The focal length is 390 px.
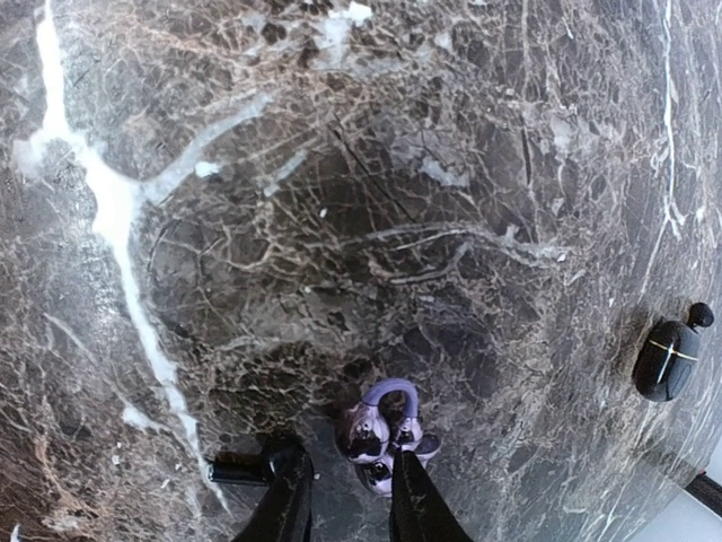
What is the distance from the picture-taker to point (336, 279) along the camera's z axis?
0.325 feet

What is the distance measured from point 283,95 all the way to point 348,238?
0.04 metres

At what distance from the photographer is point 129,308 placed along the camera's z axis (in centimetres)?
8.4

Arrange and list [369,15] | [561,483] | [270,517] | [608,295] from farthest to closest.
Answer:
[561,483], [608,295], [369,15], [270,517]

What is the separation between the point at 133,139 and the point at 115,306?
40mm

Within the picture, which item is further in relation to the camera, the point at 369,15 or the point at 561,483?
the point at 561,483

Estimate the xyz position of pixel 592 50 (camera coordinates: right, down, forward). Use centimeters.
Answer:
(8.9, -8.1, 10.6)

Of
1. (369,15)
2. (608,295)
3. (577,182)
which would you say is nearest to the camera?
(369,15)

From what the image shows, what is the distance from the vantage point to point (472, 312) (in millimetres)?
116

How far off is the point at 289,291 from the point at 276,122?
41 millimetres

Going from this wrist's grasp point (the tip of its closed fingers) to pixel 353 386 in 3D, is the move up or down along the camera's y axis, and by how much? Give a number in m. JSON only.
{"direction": "up", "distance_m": 0.018}

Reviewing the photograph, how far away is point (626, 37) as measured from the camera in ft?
0.36

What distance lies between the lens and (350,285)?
101mm

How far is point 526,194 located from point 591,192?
1.37 inches

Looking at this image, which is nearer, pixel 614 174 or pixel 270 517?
pixel 270 517

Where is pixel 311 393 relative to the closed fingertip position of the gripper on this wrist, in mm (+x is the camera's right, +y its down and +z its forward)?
(-11, -17, 12)

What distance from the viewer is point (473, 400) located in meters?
0.13

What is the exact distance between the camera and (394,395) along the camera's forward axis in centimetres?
10.9

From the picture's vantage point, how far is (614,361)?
15.4 centimetres

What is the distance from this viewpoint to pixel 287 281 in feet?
0.31

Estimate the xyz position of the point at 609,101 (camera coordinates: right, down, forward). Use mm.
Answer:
(98, -65, 114)

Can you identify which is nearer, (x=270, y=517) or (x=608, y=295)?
(x=270, y=517)

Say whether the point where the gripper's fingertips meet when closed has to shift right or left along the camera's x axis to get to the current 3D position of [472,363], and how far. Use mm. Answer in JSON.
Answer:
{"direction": "right", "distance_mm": 40}

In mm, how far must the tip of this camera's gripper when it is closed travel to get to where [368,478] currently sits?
16

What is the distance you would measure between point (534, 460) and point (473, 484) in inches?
1.39

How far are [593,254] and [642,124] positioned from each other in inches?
2.48

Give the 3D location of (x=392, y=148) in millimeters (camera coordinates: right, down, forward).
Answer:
(11, -31, 95)
